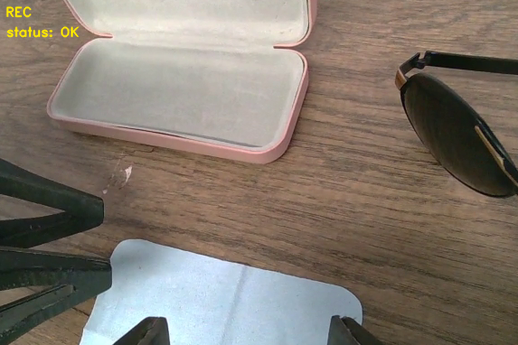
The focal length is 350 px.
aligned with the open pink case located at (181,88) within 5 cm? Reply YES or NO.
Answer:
NO
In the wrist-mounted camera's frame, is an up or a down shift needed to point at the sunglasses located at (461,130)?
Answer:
up
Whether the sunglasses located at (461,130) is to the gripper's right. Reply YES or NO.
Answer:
YES
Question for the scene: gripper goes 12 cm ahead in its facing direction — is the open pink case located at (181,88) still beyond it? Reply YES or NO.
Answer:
YES
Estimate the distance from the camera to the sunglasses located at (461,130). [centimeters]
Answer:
12.5
